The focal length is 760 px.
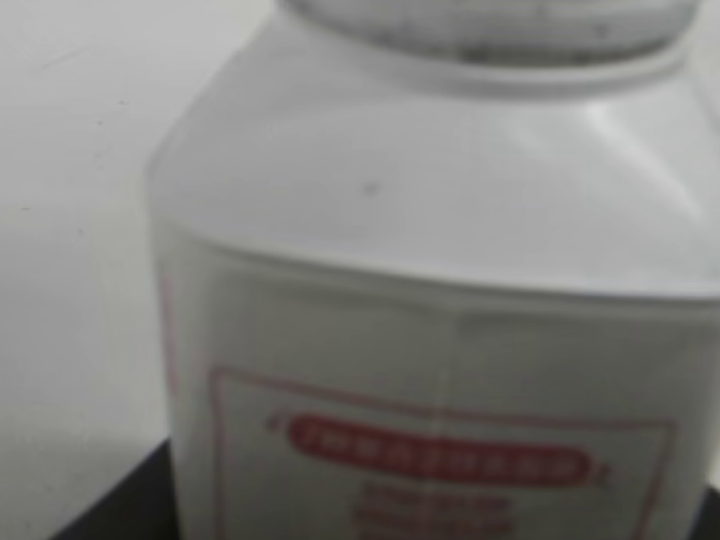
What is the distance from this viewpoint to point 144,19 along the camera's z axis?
388mm

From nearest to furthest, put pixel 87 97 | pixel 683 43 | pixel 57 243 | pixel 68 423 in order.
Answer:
pixel 68 423
pixel 57 243
pixel 87 97
pixel 683 43

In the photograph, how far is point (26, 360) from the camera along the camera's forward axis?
18.0 centimetres

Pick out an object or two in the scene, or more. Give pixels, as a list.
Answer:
- bottle [466,343]

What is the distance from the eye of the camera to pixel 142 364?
0.182 meters

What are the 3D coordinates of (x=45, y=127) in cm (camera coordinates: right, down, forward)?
(-11.3, -5.2, 27.7)

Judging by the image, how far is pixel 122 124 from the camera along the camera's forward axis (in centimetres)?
28.6

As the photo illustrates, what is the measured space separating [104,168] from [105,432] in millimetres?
120

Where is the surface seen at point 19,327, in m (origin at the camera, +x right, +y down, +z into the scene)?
(-0.082, 0.014, 0.188)

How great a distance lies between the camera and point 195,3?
418mm

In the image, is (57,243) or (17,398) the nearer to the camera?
(17,398)

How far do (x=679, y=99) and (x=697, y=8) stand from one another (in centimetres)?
20.2

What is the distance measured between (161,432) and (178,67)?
8.60 inches

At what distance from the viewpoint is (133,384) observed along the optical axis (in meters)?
0.176

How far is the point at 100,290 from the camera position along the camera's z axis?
20.3cm

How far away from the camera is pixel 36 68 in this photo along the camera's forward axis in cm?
32.0

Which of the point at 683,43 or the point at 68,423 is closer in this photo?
the point at 68,423
